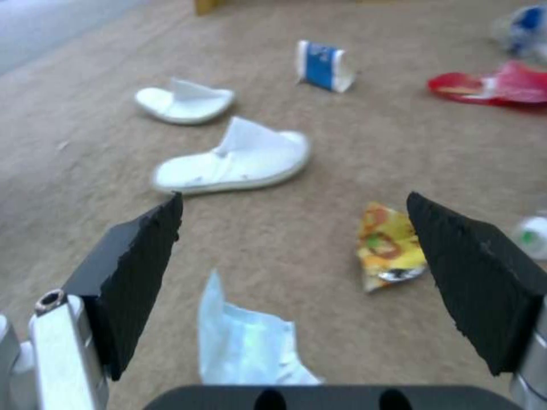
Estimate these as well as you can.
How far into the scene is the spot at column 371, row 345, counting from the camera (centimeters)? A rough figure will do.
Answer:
Estimated at 27 centimeters.
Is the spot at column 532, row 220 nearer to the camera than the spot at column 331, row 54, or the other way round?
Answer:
That would be the spot at column 532, row 220.
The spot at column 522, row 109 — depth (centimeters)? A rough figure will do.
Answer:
Depth: 46 centimeters.
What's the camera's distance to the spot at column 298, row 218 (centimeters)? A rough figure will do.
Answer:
39 centimeters from the camera.
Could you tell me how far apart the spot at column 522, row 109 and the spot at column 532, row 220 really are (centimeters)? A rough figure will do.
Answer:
About 25 centimeters apart.
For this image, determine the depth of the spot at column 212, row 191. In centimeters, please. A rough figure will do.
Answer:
I'd say 45 centimeters.
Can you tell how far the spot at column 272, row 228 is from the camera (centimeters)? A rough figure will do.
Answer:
39 centimeters.
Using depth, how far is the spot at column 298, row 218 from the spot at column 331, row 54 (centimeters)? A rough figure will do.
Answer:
About 31 centimeters, straight-line.
